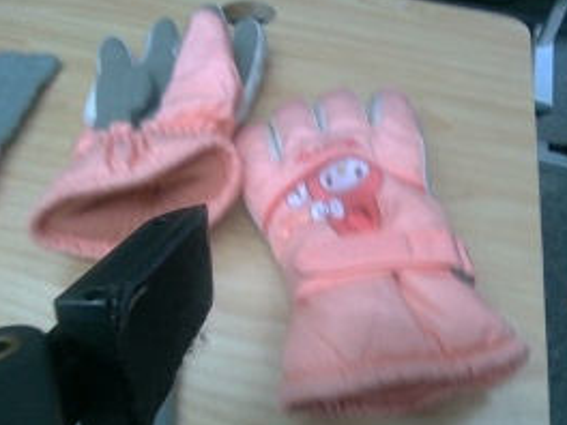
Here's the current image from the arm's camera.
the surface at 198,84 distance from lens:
27.2 cm.
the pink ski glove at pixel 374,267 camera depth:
18.6 cm.
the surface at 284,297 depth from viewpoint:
23.3 cm.
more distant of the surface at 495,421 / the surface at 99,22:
The surface at 99,22.
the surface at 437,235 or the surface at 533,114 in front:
The surface at 437,235.
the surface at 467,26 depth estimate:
40.6 cm.
